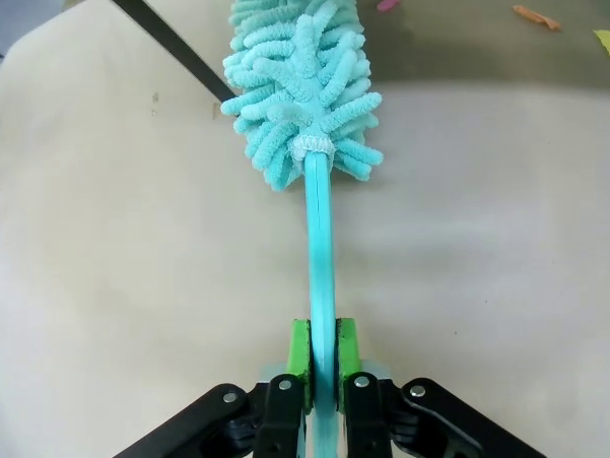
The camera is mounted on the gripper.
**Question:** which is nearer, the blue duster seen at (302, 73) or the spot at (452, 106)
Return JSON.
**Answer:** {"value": "blue duster seen at (302, 73)"}

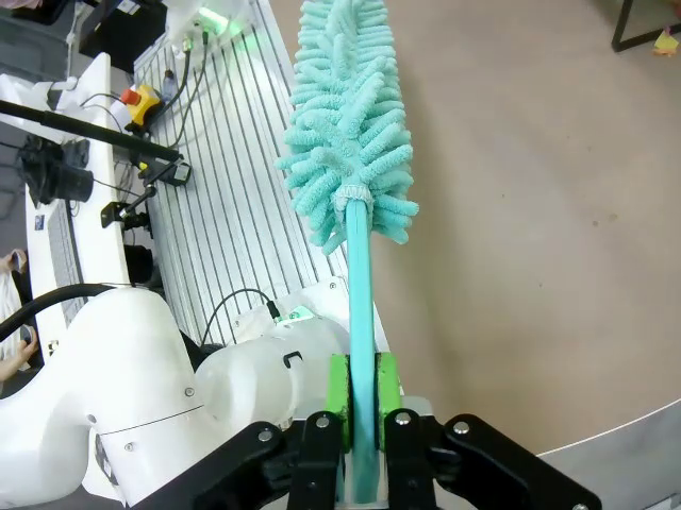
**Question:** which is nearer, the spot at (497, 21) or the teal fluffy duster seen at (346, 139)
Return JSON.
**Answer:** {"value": "teal fluffy duster seen at (346, 139)"}

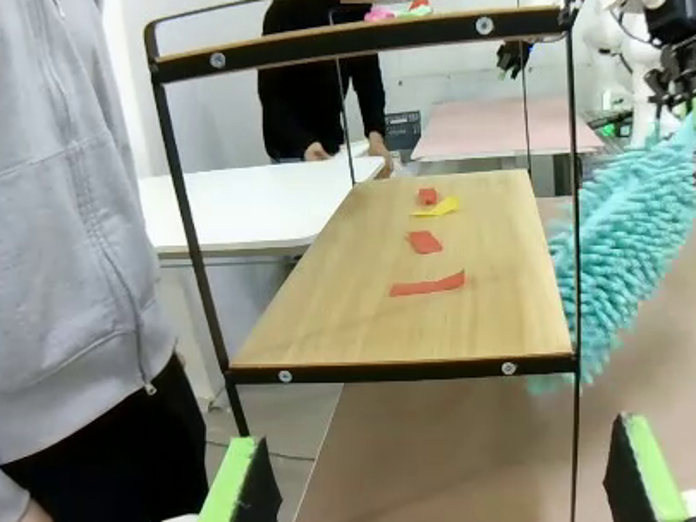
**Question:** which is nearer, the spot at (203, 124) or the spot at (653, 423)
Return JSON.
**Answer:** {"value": "spot at (653, 423)"}

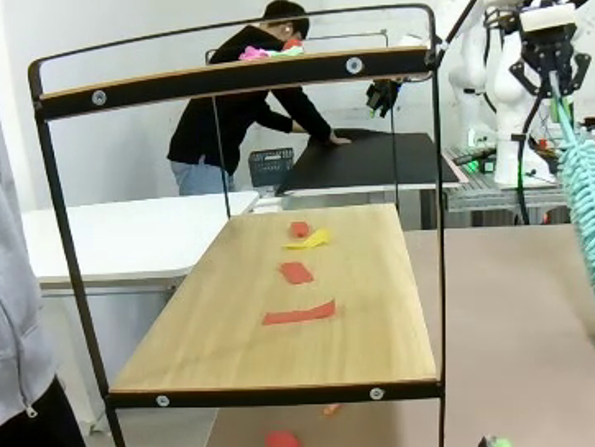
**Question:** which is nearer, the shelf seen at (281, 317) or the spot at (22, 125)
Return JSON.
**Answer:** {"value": "shelf seen at (281, 317)"}

